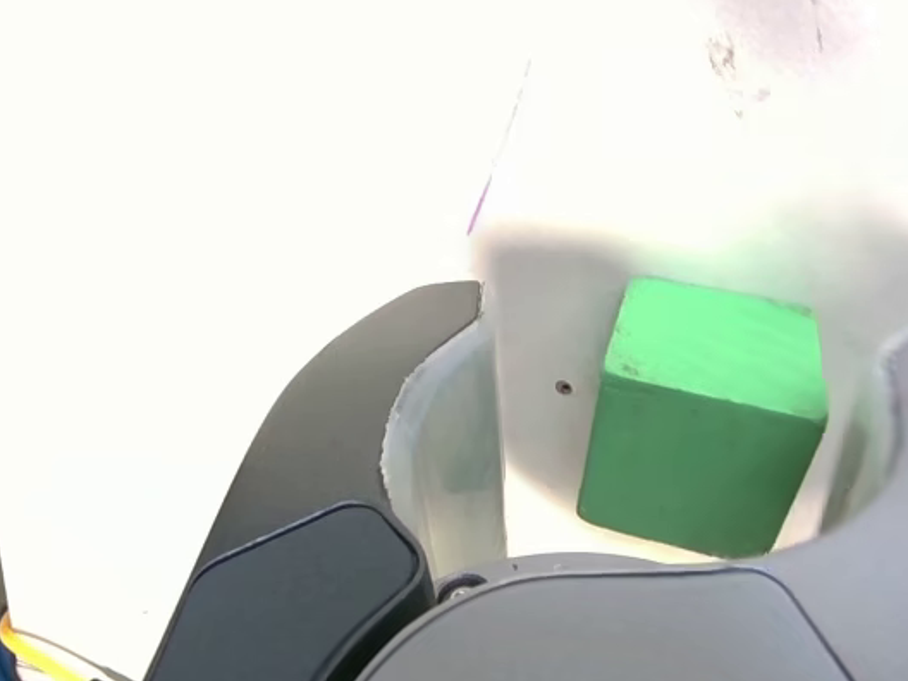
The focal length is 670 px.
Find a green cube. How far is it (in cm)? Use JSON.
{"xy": [702, 418], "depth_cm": 12.4}
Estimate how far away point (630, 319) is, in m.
0.14
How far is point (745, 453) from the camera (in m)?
0.12
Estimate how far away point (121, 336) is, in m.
0.22
